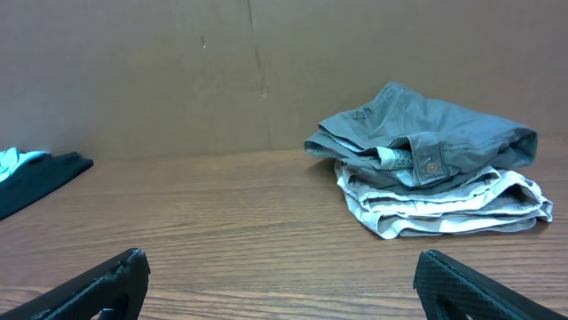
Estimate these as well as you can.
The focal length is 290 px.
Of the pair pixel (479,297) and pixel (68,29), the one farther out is pixel (68,29).
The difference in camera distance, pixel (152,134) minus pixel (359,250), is 312 millimeters.
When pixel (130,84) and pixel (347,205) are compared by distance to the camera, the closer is pixel (347,205).
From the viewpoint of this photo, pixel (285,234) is 388 millimeters away.
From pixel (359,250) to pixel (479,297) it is 296 millimeters.
